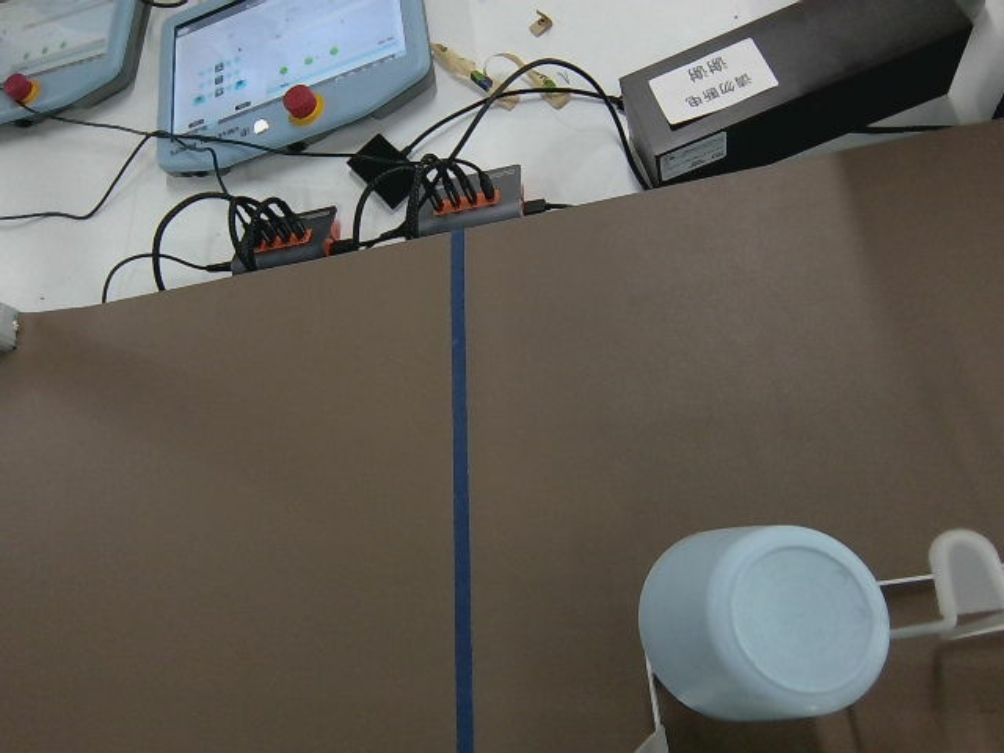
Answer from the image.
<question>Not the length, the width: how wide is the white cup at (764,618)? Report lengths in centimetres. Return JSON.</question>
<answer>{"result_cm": 5.9}</answer>
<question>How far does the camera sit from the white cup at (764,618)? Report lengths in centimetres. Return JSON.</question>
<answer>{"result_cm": 22.6}</answer>
